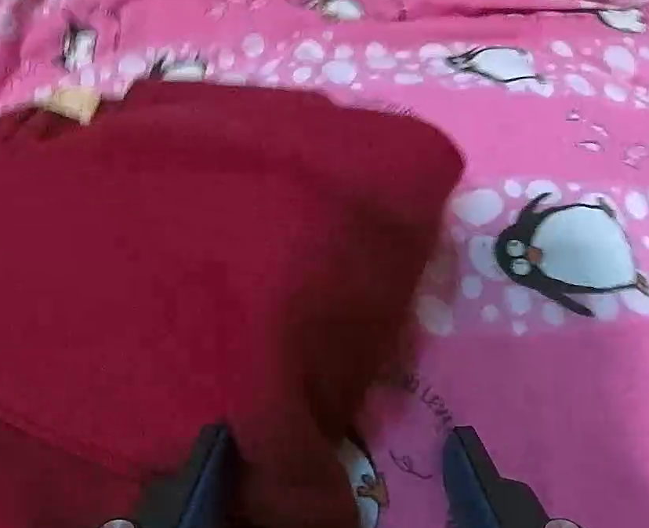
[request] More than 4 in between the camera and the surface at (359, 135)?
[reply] yes
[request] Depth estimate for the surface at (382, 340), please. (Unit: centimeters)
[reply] Depth: 13.3 cm.
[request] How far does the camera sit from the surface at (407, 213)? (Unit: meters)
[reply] Looks like 0.145 m.
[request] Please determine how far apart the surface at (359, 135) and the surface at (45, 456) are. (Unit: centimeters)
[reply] It's about 14.0 cm.
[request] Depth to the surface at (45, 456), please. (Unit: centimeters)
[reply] I'd say 11.3 cm.
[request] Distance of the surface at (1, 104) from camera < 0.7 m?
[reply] yes
